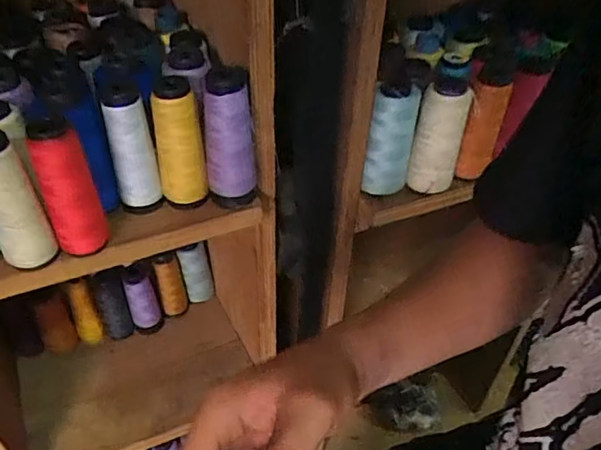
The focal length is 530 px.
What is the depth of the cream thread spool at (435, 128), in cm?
53.4
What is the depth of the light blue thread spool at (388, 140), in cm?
52.8
